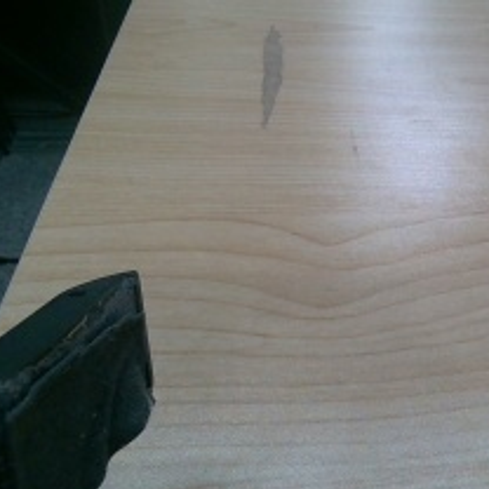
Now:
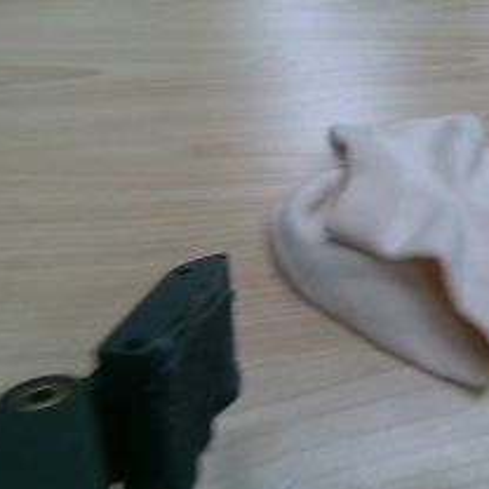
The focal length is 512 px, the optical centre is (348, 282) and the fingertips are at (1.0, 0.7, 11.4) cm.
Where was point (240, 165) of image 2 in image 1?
out of view
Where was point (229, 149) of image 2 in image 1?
[487, 80]
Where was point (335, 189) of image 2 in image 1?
out of view
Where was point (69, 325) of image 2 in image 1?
[407, 173]
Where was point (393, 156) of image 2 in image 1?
out of view
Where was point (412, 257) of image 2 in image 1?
out of view
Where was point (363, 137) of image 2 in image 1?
out of view
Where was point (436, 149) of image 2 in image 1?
out of view
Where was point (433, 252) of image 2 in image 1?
out of view
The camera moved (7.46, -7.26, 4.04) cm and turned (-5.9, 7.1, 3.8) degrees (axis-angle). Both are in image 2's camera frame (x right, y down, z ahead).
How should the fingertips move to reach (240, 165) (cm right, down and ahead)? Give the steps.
Match in image 1: out of view, so can't triangulate
Estimated depth ~ 19.1 cm
Right of the camera = (x - centre x) * depth / focal length = (240 - 348) * 19.1 / 512 = -4.0 cm
Down from the camera = (y - centre y) * depth / focal length = (165 - 282) * 19.1 / 512 = -4.4 cm
Offset = (right, down, depth) - fingertips = (-4.0, -4.4, 19.1) - (1.0, 0.7, 11.4) = (-5.0, -5.1, 7.7) cm
Between the fingers? no
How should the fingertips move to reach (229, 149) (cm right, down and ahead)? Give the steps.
Match in image 1: (487, 80)
Lens distortion: small
Corrected for the turn = (487, 80) rotated by (5.9, -7.1, -3.8) degrees = (410, 15)
Shift in x = 410 - 229 = 181 px
Pixels from centre = 410 - 348 = 62 px
Depth = (focal length * move right - pixels from centre * move ahead) / shift = (512 * 7.46 - 62 * 4.04) / 181 = (3819.52 - 250.48) / 181 = 3569.04 / 181 = 19.7 cm
Right of the camera = (x - centre x) * depth / focal length = (229 - 348) * 19.7 / 512 = -4.6 cm
Down from the camera = (y - centre y) * depth / focal length = (149 - 282) * 19.7 / 512 = -5.1 cm
Offset = (right, down, depth) - fingertips = (-4.6, -5.1, 19.7) - (1.0, 0.7, 11.4) = (-5.6, -5.8, 8.3) cm
Between the fingers? no
